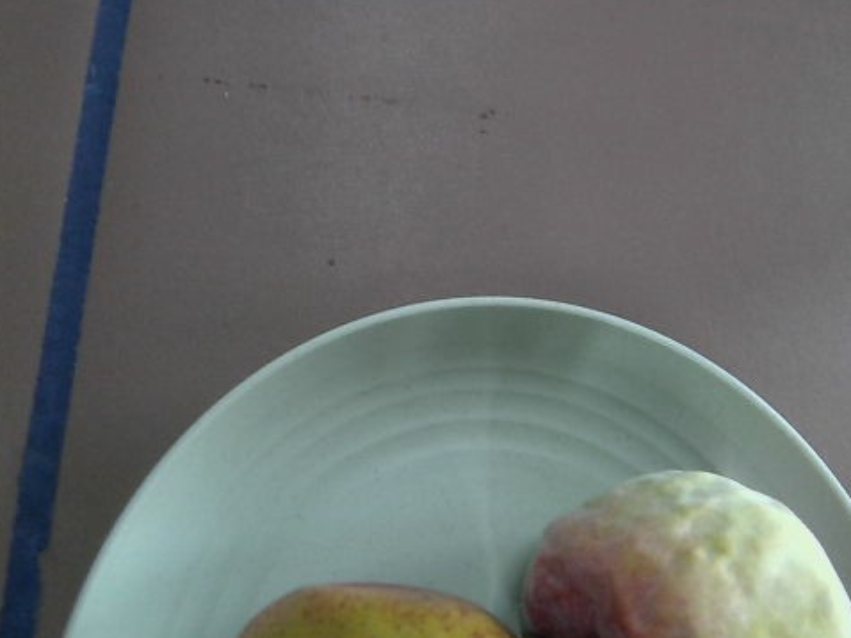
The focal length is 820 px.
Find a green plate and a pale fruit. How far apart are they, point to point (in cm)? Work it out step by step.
Green plate: at (410, 448), depth ≈ 23.7 cm
Pale fruit: at (688, 578), depth ≈ 17.4 cm
Offset across the image ≈ 6.0 cm
Depth offset = 23.7 - 17.4 = 6.3 cm
Total distance = √(offset across the image² + depth offset²) = √(6.0² + 6.3²) = 8.7 cm
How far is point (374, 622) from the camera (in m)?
0.155
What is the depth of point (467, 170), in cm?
27.3
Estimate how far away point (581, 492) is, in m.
0.244
